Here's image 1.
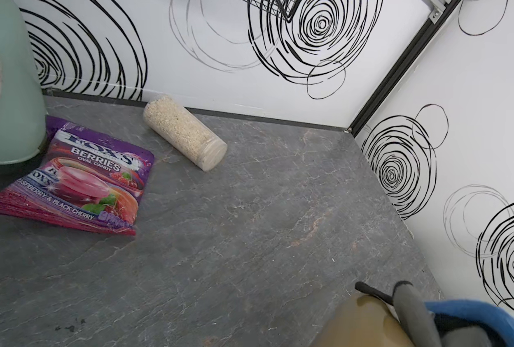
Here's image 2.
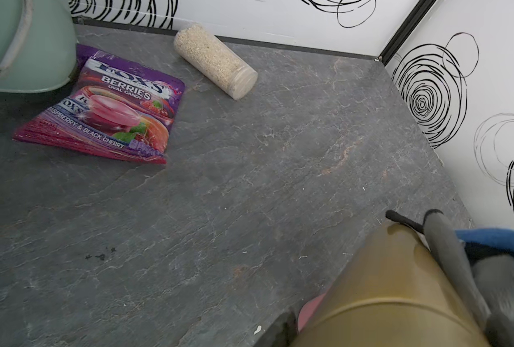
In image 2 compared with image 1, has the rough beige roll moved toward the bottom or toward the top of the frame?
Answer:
Toward the top.
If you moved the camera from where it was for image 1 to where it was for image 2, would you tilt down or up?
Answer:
Down.
